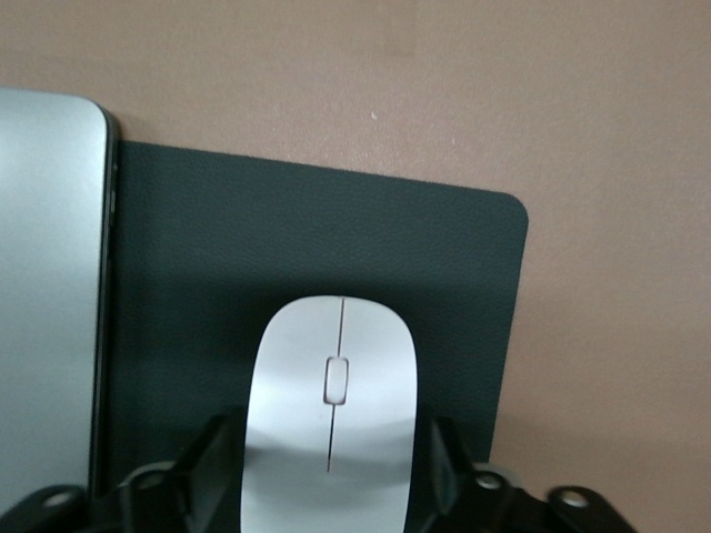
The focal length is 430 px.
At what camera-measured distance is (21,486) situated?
152mm

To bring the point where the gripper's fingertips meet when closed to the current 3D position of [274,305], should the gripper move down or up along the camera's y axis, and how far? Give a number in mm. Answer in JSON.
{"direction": "up", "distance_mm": 49}

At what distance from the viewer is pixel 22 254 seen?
0.146 m

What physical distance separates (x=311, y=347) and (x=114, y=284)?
7.6cm

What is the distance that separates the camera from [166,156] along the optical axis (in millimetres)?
155

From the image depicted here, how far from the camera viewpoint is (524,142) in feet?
0.530

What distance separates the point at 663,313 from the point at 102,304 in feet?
0.696

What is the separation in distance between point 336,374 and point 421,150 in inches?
3.43

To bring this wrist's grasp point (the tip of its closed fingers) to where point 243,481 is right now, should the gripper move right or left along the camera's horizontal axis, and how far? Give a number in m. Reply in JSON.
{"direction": "left", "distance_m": 0.028}

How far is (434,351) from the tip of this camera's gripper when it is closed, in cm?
5.0

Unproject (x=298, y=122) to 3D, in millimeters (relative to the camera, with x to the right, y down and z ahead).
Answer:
(-22, -54, 157)

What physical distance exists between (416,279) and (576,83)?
0.312ft

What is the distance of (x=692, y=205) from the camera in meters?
0.167

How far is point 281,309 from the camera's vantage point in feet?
0.501

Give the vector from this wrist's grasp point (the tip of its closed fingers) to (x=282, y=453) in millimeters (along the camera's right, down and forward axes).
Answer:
(-15, -2, -22)

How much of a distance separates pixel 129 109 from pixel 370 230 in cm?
9.8

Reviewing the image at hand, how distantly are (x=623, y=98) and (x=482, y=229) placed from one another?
7.4 cm

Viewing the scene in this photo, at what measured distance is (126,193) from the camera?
0.507 feet

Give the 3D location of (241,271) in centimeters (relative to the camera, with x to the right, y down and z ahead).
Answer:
(-4.3, 0.0, 15.9)

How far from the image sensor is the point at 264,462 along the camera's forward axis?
0.468ft

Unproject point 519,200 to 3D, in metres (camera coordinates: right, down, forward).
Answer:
(0.061, -0.027, 0.163)

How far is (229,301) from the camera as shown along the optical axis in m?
0.159
